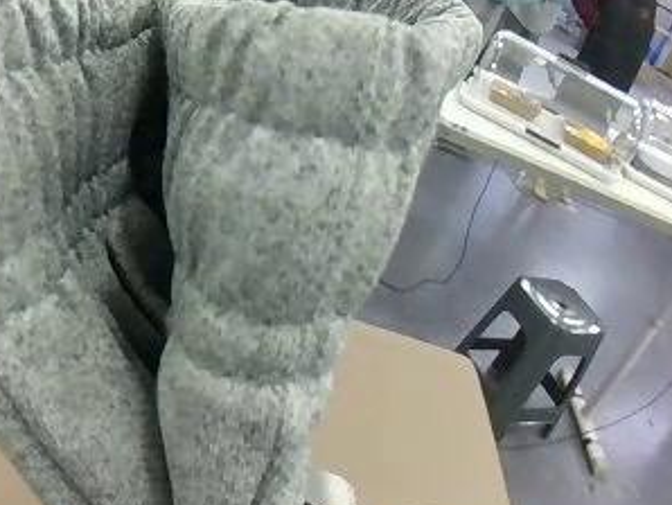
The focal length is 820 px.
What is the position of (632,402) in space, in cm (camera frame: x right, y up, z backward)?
(111.7, -56.5, -289.7)

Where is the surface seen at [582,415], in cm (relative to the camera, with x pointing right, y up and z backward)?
(82.1, -54.1, -258.5)

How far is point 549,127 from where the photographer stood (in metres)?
1.946

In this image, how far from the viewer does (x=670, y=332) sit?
3.549 metres

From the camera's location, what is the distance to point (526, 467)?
232.9 centimetres

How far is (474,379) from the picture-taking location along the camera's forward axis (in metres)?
0.961

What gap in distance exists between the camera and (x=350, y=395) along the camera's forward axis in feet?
2.763

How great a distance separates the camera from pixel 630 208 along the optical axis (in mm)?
1886

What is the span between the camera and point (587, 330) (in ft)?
7.399

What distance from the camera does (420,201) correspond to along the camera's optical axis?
3617 mm
